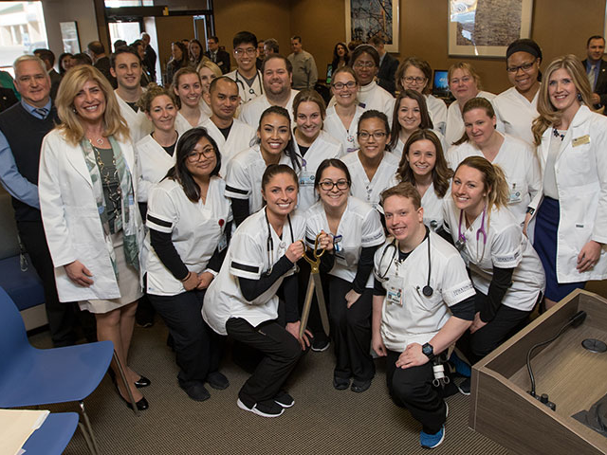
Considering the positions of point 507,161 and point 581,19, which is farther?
point 581,19

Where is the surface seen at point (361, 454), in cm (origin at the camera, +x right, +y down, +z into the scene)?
(28, 108, 257)

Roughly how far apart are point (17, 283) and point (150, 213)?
1403 millimetres

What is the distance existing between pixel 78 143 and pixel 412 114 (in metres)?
1.90

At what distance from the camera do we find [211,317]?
9.20 ft

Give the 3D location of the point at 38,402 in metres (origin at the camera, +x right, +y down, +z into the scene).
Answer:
(-1.12, 0.74, 2.28)

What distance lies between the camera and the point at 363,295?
2966 millimetres

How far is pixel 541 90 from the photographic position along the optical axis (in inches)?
109

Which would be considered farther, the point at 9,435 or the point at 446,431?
the point at 446,431

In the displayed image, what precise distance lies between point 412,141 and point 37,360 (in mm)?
2177

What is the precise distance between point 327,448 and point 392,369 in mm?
504

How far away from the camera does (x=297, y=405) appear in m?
2.94

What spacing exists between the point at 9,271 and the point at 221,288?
183 cm

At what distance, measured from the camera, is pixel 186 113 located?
3.68 metres

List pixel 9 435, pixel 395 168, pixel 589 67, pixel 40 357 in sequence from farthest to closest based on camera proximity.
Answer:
pixel 589 67 > pixel 395 168 > pixel 40 357 > pixel 9 435

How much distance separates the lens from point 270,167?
8.91 feet

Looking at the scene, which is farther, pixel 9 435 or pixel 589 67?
pixel 589 67

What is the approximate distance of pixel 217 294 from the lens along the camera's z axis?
2.73 meters

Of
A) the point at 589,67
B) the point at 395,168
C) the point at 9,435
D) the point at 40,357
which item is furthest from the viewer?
the point at 589,67

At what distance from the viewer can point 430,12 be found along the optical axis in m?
8.35

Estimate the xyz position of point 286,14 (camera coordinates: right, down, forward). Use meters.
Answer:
(-0.37, -4.73, 12.03)

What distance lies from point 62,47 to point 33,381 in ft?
32.6

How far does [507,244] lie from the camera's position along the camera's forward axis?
2478 mm
